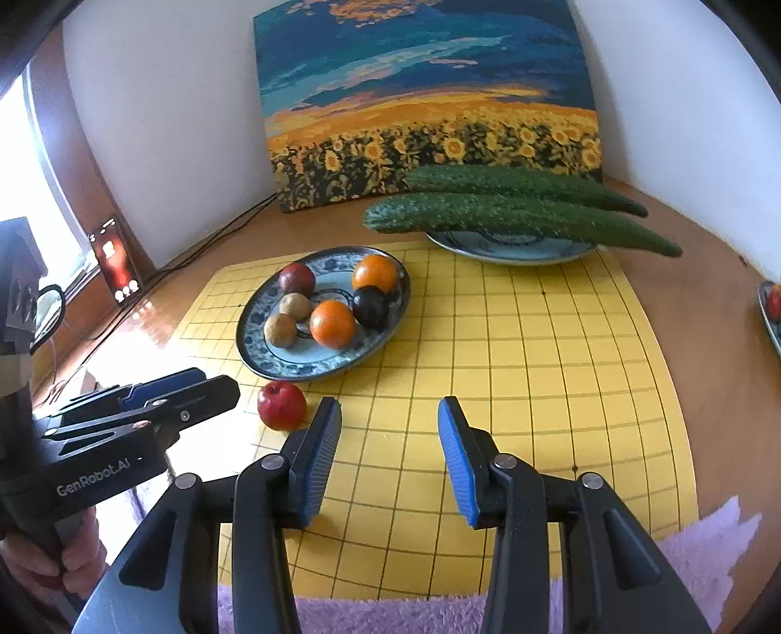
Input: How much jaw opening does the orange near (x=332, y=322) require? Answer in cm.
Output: approx. 3.1 cm
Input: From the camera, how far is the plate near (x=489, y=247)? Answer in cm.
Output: approx. 24.6 cm
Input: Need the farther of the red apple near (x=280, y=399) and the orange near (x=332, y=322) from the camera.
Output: the orange
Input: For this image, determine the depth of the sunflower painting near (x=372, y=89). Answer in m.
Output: approx. 0.313 m
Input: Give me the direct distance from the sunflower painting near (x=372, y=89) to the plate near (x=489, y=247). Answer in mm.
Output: approx. 286 mm
